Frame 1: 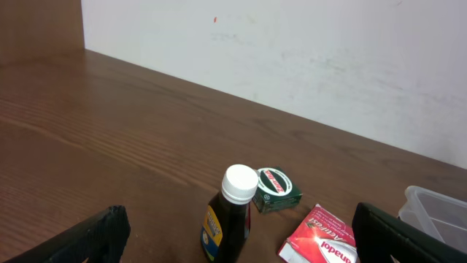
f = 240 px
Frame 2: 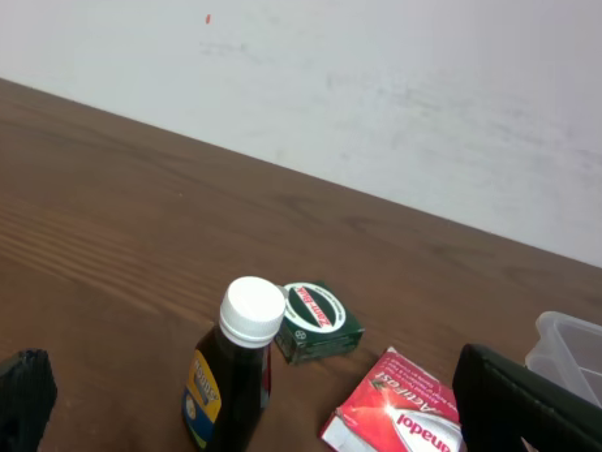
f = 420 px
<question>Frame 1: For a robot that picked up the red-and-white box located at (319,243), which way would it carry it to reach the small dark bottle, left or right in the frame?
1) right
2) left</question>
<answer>2</answer>
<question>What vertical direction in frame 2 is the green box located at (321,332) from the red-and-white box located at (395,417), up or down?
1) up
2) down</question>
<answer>1</answer>
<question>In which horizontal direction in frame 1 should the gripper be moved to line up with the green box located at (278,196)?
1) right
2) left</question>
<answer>1</answer>
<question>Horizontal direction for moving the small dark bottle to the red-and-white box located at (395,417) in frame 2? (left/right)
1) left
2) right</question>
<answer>2</answer>
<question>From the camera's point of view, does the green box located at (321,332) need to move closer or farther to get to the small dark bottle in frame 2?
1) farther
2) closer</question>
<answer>2</answer>
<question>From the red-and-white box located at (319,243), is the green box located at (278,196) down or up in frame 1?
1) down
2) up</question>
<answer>2</answer>
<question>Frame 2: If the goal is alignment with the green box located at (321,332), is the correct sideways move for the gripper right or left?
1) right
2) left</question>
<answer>1</answer>
